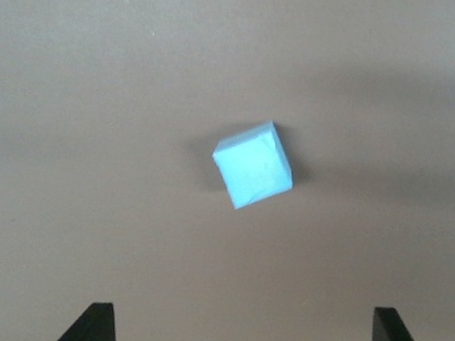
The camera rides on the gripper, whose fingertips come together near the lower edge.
Euclidean distance to the light sky-blue matte foam cube from fingertips: 27 cm
